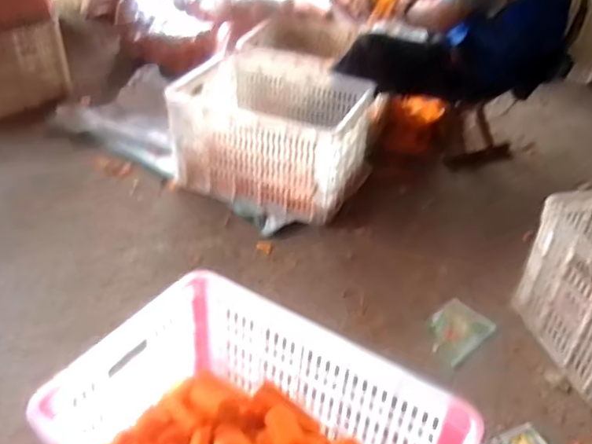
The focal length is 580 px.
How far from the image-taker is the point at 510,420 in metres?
1.085

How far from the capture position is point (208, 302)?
3.172 ft

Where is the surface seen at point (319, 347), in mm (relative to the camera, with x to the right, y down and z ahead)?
(36, 191, 872)

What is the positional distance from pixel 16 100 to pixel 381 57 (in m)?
1.135

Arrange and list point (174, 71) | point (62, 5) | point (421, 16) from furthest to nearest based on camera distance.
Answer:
point (62, 5)
point (174, 71)
point (421, 16)

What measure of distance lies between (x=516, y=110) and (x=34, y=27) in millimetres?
1617

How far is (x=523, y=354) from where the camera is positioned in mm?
1217

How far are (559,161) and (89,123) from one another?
1.603m

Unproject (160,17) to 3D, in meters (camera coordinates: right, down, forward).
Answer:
(-0.520, -0.784, 2.239)

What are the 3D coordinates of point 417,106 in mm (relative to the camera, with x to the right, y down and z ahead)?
(397, -376, 1901)

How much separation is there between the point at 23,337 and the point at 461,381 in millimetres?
925

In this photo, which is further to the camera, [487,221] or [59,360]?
[487,221]

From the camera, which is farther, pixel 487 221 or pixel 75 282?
pixel 487 221

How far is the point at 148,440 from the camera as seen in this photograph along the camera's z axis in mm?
881

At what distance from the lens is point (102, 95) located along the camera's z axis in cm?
190.6

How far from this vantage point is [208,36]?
83.22 inches

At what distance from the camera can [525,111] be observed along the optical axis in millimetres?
2032

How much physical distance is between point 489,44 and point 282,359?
1.172 m

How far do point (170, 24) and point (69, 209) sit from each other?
0.998m

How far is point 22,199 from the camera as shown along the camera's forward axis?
1547 millimetres

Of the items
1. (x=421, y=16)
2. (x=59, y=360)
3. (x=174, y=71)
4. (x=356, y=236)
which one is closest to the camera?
(x=59, y=360)

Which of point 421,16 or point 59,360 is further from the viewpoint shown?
point 421,16

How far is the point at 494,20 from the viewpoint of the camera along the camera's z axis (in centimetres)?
159.9
